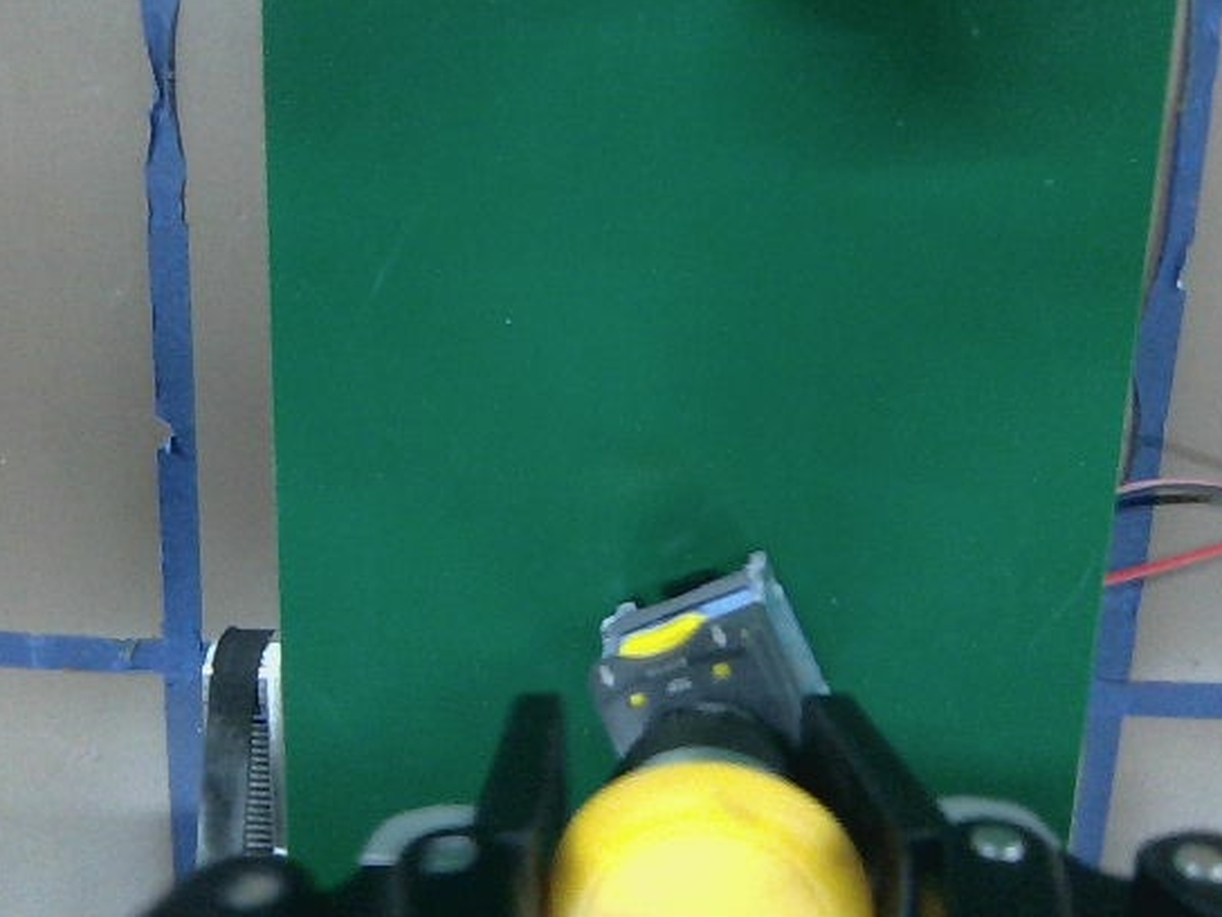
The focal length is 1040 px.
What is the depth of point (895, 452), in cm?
18.1
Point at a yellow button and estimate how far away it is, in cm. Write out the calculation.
Location: (713, 825)
Opposite edges: (564, 837), (847, 837)
Size in the image = 847 - 564 = 283 px
Actual size ≈ 3.4 cm
Depth = focal length · actual size / size in the image = 1040 · 3.4 / 283 = 12.5 cm
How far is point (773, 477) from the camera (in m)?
0.18
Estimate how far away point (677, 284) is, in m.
0.18
